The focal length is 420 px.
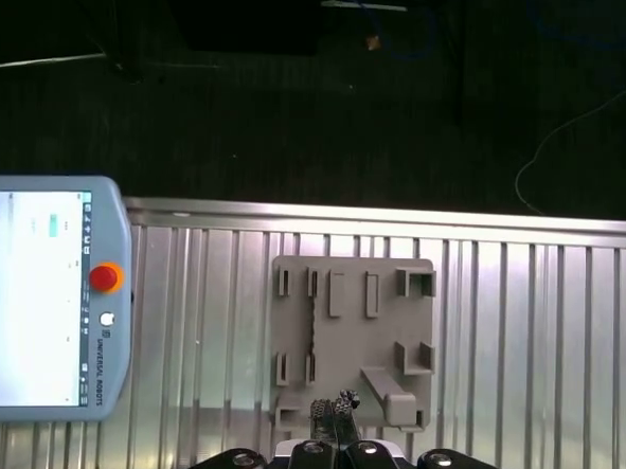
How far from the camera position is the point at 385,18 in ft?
4.782

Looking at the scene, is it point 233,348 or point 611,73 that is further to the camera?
point 611,73

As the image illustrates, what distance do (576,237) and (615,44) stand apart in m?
1.361

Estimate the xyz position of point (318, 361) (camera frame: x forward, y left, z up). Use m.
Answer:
(0.535, -0.007, -0.163)

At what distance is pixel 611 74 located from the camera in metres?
1.499

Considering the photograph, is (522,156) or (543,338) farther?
(522,156)

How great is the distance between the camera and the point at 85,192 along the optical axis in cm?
50.3

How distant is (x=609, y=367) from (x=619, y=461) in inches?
4.77

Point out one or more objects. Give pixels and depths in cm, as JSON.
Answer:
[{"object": "ribbed metal table", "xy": [538, 332], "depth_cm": 56.1}, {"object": "grey fixture plate", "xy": [352, 339], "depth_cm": 53.8}, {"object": "thin dark strip", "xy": [313, 327], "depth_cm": 53.3}, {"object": "teach pendant", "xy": [36, 290], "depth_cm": 49.5}]

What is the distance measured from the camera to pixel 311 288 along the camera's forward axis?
0.520 metres

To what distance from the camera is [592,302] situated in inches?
22.36

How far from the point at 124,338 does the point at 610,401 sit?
0.635 m

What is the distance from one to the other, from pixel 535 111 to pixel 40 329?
1564 mm

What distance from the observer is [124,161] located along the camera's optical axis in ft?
4.515

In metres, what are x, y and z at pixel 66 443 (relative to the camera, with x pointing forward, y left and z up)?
(0.518, 0.314, -0.266)

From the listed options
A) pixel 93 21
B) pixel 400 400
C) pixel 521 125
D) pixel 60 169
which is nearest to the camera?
pixel 400 400

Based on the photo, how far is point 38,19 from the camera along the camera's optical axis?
138.0 cm

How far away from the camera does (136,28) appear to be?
1.418 metres
